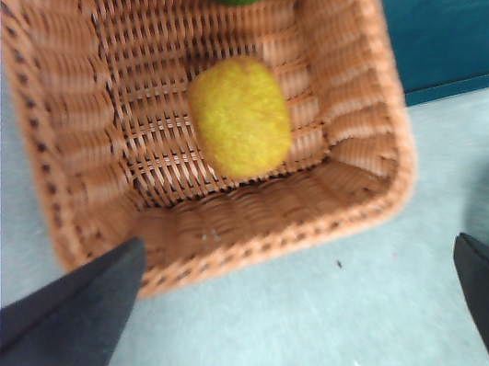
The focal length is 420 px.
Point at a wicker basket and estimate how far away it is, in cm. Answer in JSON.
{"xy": [368, 122], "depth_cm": 25.3}
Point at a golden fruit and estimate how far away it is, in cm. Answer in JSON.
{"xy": [240, 118], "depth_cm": 22.7}
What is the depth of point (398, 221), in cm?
31.0
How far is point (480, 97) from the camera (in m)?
0.331
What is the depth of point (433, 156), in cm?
31.9
